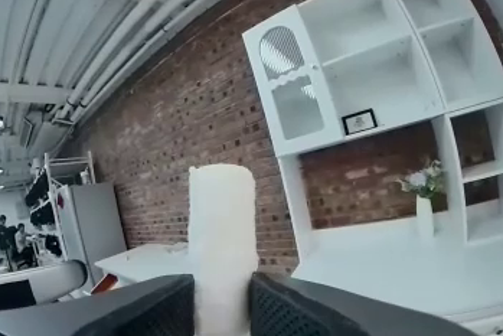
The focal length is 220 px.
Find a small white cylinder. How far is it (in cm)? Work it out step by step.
Pixel: (222, 234)
Edge pixels: (189, 252), (255, 249)
Size in pixels = √((255 - 189)² + (252 - 249)²) = 66 px
Actual size ≈ 3.2 cm
Depth = focal length · actual size / size in pixels = 220 · 3.2 / 66 = 10.7 cm
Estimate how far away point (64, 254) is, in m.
1.997
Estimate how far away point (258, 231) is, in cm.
136.4
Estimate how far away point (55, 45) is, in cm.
165.9
